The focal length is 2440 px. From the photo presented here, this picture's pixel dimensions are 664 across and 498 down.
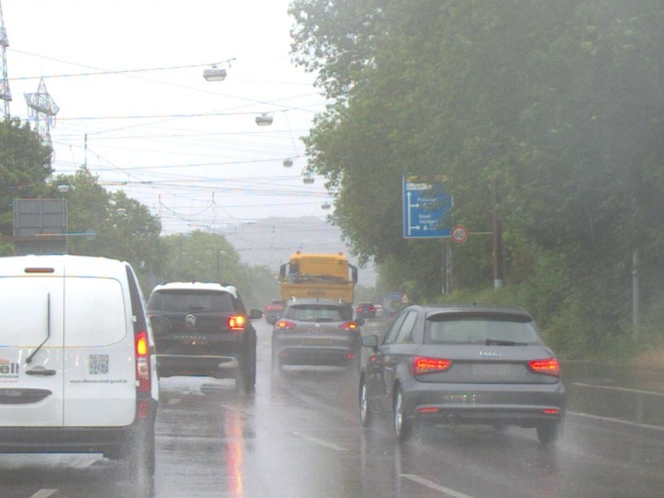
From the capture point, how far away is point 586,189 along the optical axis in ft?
163

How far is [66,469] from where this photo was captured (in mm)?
18423

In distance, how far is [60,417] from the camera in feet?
60.0

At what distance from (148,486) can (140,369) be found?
0.90 metres

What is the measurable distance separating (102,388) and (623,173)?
31.6m

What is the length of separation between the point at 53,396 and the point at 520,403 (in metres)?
6.60

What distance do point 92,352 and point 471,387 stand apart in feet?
20.2

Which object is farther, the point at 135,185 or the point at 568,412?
the point at 568,412

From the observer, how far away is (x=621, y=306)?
49.5 m

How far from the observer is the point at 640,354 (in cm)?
4623

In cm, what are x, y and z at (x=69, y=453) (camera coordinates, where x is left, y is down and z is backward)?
(200, 154, -1847)

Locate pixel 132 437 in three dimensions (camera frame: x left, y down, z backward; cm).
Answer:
(151, 142, -1843)

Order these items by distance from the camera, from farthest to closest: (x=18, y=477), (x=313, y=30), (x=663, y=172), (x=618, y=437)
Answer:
1. (x=313, y=30)
2. (x=663, y=172)
3. (x=618, y=437)
4. (x=18, y=477)

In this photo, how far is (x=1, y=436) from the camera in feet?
60.0

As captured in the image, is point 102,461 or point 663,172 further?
point 663,172

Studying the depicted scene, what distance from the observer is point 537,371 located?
23.8 m

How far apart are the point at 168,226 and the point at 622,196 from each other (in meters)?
32.6

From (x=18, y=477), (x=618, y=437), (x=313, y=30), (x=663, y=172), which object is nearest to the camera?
(x=18, y=477)

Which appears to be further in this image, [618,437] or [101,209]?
[618,437]

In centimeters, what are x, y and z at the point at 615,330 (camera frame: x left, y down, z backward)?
(-579, 165, -5021)

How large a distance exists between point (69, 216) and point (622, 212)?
103ft

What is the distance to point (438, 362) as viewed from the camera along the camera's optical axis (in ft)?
77.8

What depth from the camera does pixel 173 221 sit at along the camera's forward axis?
18.5 m
